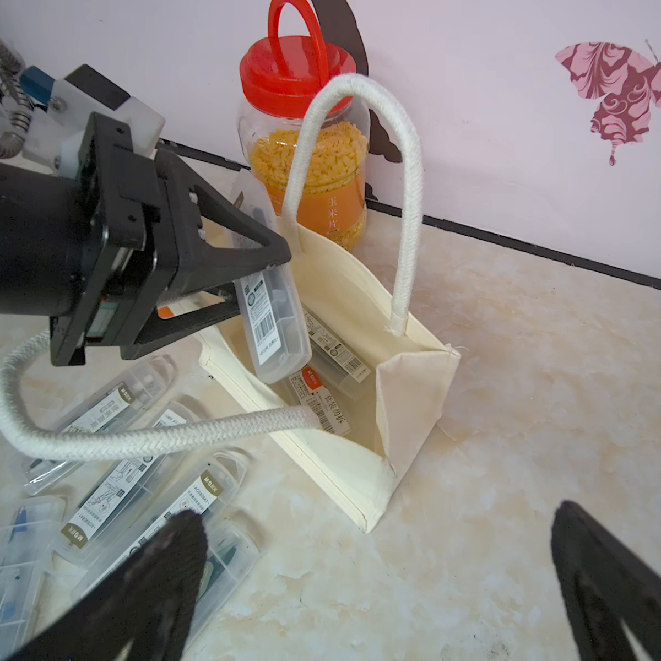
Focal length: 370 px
Q1. In a depth image where larger numbers mean farther from the camera, which would have the larger value, the red-lidded jar at pixel [287, 65] or the handle at pixel [349, 84]?
(A) the red-lidded jar (B) the handle
A1. (A) the red-lidded jar

Q2. Suppose we store range-from-camera for the red-lidded jar at pixel [287, 65] and the handle at pixel [349, 84]. Which gets the maximum of the two ranges, the handle at pixel [349, 84] or the red-lidded jar at pixel [287, 65]?
(A) the red-lidded jar (B) the handle
A2. (A) the red-lidded jar

